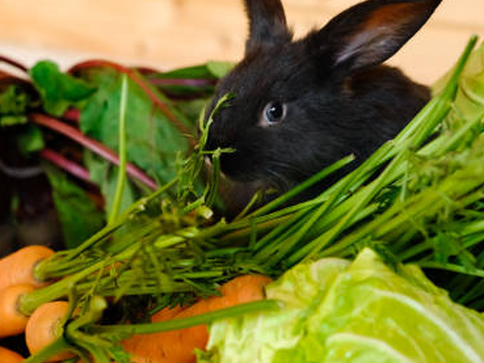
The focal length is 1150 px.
### From the green stem at x=189, y=320, how far is the black rabbit at x=314, y=87? Round it.
15 cm

### How far is the red leaf stem at x=92, y=146 from where the picture was taken? Round it.
67 cm

### I want to know how far the black rabbit at x=314, y=87 is from the camera. Round it.
58 cm

